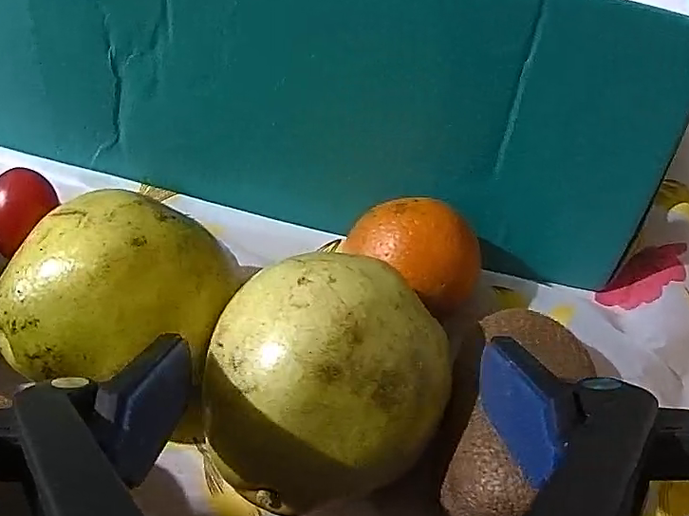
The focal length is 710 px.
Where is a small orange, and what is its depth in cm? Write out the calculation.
Pixel: (415, 249)
Edges: (369, 210), (476, 284)
Size in the image = sqrt((476 - 369)**2 + (284 - 210)**2) = 130 px
True size ~ 3.9 cm
Distance = focal length * true size / size in the image = 710 * 3.9 / 130 = 21.3 cm
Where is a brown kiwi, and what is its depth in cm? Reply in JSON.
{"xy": [484, 478], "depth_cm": 15.0}
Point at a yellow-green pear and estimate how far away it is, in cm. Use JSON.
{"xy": [329, 377], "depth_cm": 14.5}
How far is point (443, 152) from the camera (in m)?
0.210
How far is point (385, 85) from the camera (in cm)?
19.8
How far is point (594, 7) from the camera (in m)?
0.169
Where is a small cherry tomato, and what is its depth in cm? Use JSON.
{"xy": [21, 207], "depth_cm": 19.1}
